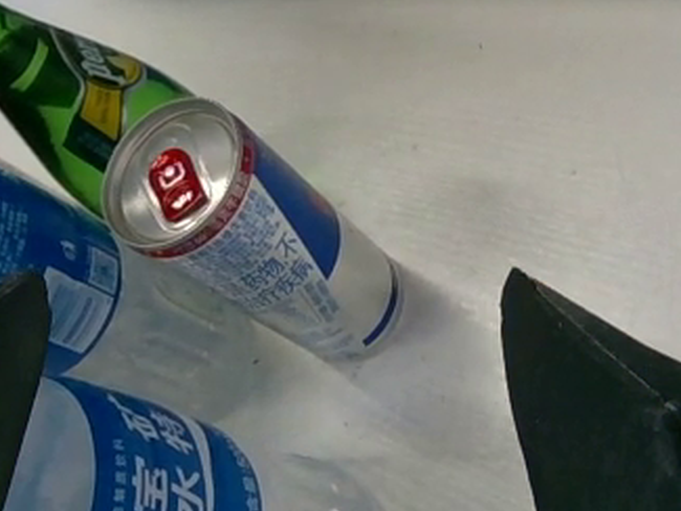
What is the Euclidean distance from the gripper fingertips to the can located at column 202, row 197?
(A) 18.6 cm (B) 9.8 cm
B
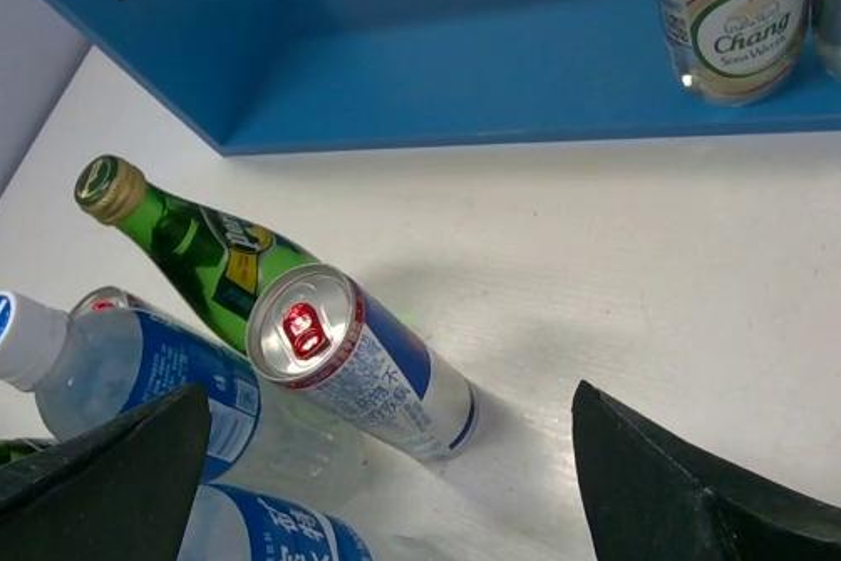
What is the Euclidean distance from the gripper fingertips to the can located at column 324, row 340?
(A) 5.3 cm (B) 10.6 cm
B
